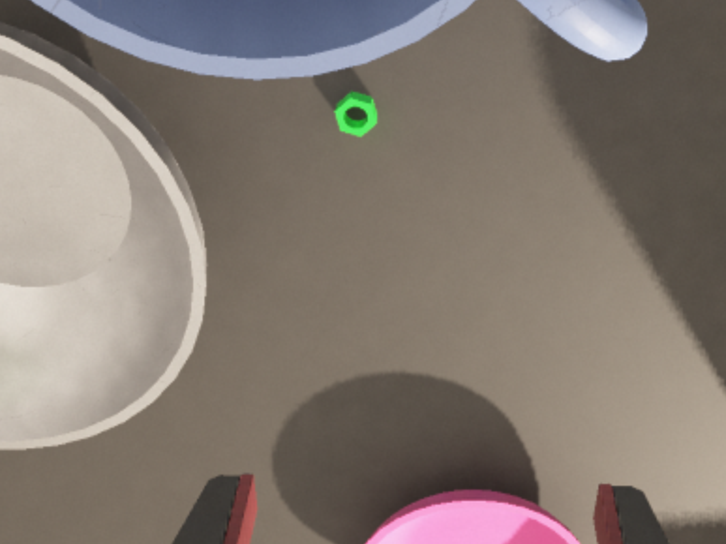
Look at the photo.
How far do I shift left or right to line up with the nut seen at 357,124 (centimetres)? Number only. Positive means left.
2.1
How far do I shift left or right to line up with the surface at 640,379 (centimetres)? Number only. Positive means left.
-6.4
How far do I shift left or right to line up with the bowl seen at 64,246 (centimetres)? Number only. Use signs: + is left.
10.6
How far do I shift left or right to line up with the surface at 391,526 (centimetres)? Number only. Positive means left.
1.5
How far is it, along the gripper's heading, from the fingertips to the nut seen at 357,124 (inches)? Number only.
4.9
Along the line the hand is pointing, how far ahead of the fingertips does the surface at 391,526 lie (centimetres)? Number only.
10.2
